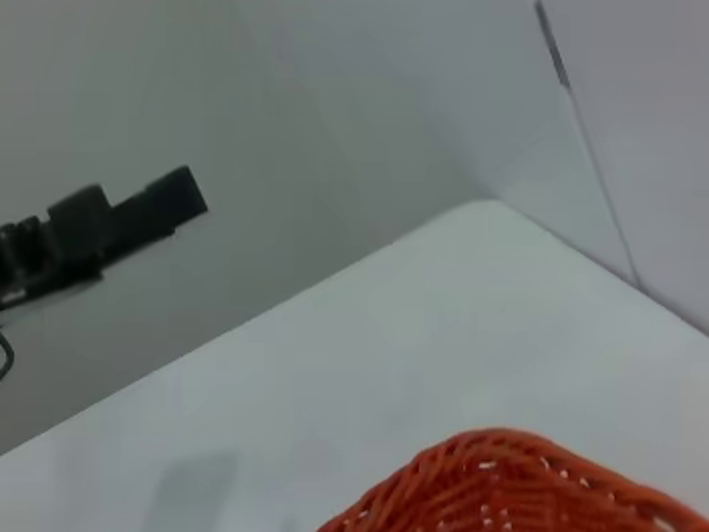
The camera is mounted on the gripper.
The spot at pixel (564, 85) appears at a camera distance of 22.7 inches.
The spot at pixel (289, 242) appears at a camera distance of 51.5 inches.
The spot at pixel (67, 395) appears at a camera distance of 51.1 inches.
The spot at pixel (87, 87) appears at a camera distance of 46.2 inches.
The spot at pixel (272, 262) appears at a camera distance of 51.6 inches.
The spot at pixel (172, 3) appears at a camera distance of 45.7 inches.
